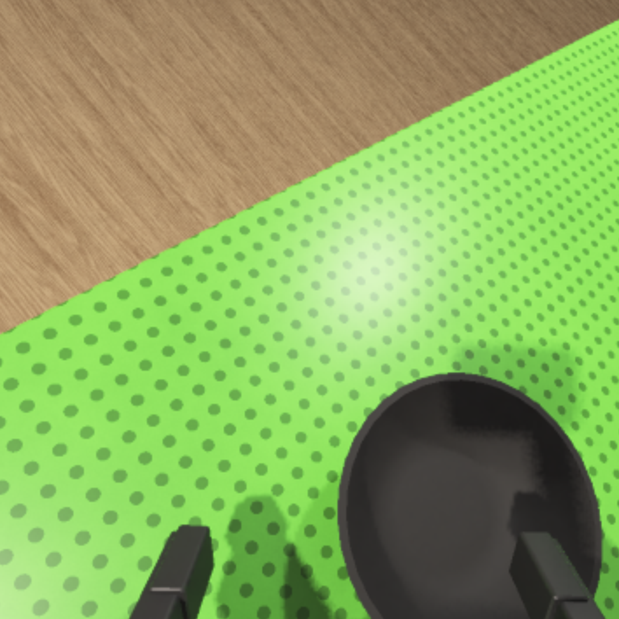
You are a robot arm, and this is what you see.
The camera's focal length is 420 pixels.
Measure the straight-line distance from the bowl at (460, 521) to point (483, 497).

1.5 centimeters

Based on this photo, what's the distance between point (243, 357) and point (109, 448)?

5.9 centimeters

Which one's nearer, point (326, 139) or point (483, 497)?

point (483, 497)

